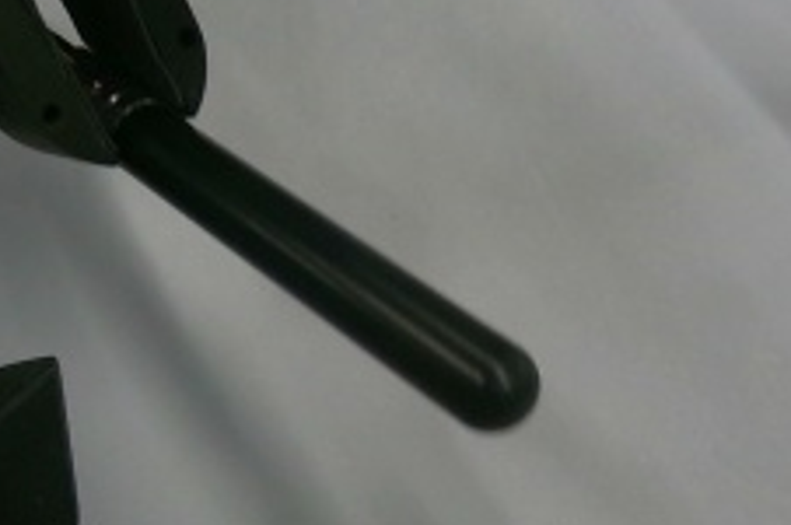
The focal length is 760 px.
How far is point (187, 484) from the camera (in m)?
0.161
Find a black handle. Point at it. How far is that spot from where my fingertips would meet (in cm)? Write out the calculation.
Where the fingertips would meet: at (429, 393), depth ≈ 11.2 cm
Black handle: at (418, 334), depth ≈ 9.4 cm
Ahead = object depth - fingertip depth = 9.4 - 11.2 = -1.8 cm
Right of the fingertips ≈ -0.3 cm
Down from the fingertips ≈ -0.8 cm
Distance = √(ahead² + right² + down²) = √((-1.8)² + (-0.3)² + (-0.8)²) = 2.0 cm
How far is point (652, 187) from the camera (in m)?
0.193
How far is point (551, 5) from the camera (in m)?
0.215
